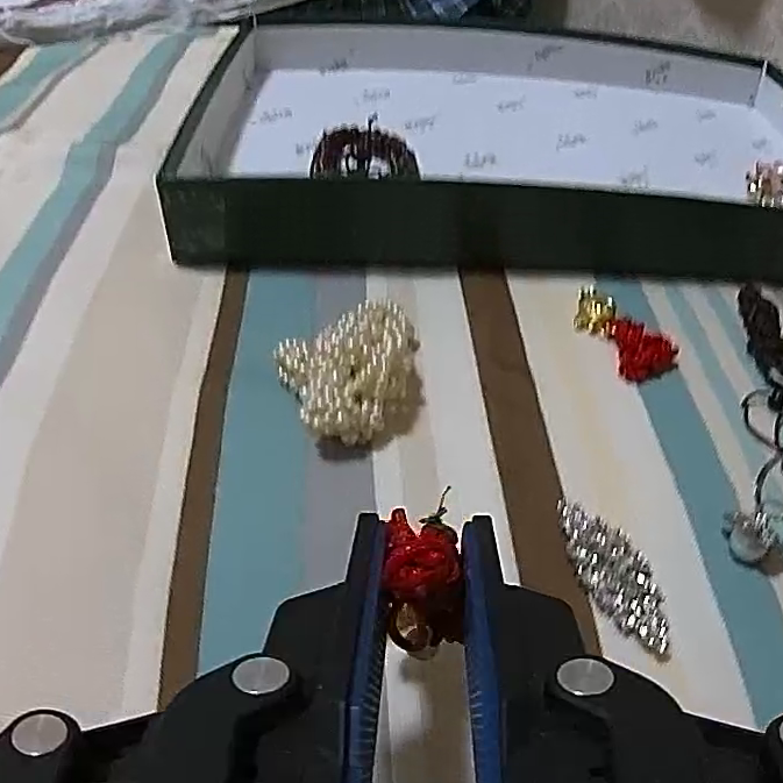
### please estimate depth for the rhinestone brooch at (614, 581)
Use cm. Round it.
Around 16 centimetres.

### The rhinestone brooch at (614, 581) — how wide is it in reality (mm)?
Just about 17 millimetres.

